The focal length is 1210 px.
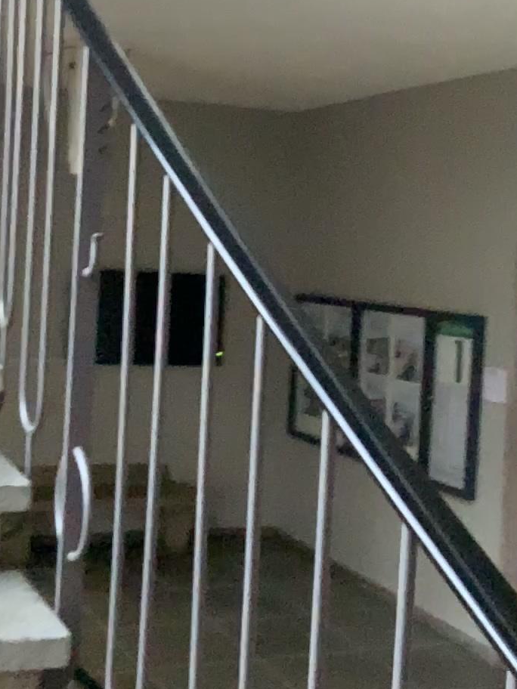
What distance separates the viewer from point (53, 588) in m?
2.00

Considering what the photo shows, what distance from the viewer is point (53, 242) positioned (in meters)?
2.16

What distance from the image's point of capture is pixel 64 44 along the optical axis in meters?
2.19

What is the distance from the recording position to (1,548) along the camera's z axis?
2.13 metres

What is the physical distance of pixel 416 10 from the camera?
497 cm

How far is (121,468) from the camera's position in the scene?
1.71 m

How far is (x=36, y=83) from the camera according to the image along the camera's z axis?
86.9 inches
